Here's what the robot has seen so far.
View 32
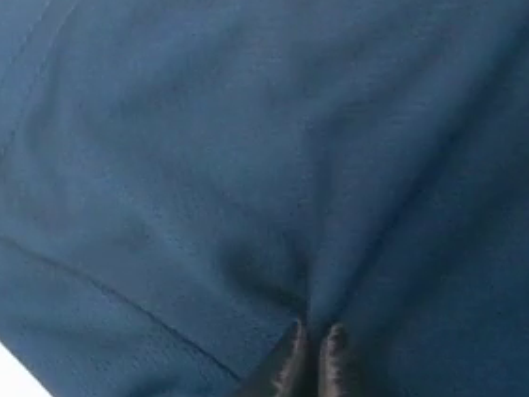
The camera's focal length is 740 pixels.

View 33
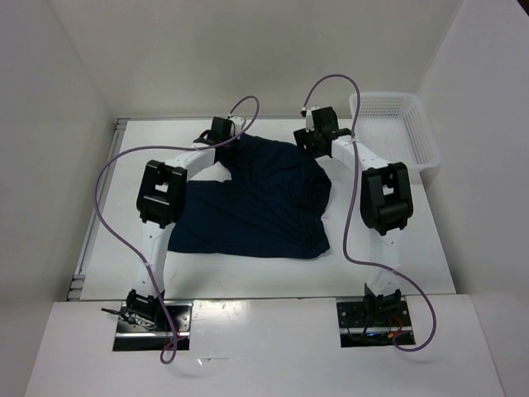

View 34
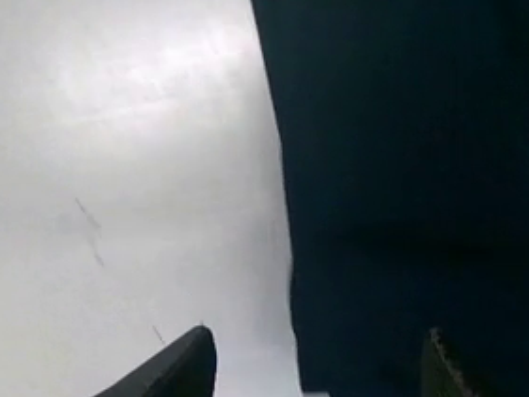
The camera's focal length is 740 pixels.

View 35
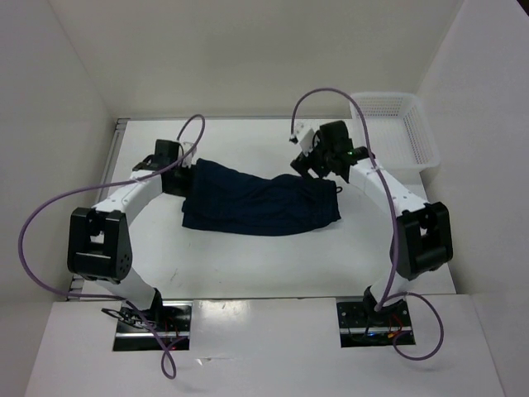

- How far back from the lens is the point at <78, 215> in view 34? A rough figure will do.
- ~9 in.
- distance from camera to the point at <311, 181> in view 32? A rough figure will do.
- ~6 in.
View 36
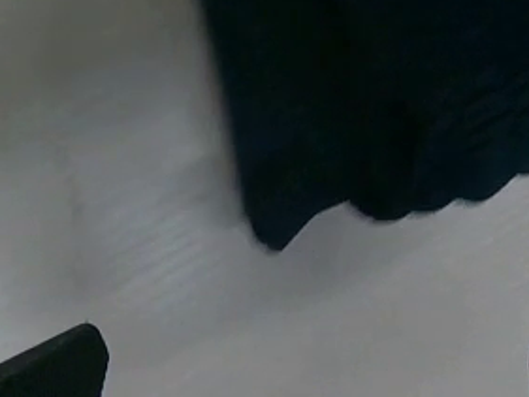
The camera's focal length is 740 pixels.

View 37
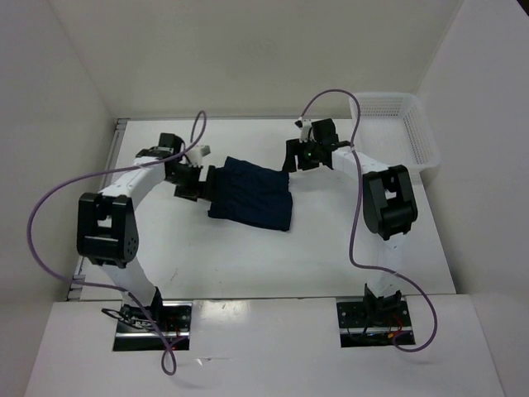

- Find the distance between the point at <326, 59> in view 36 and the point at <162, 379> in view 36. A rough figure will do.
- ~4 in.
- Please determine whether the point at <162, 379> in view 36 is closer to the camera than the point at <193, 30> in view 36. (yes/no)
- No.
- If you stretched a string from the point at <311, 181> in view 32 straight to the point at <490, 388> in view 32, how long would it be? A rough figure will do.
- ~2 in.
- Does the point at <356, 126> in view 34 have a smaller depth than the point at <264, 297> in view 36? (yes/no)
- Yes.
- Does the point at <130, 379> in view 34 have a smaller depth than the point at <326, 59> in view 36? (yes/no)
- Yes.
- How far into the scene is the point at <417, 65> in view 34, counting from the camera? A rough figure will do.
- ~8 in.
